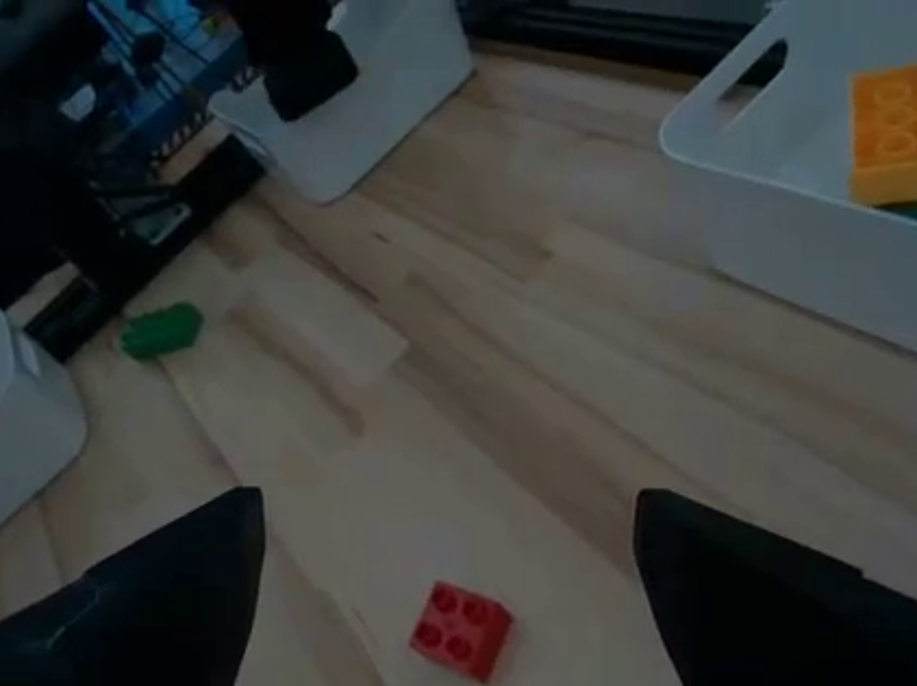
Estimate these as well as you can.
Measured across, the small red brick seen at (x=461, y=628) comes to 1.4 in.
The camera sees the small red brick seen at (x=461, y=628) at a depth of 11.7 in.
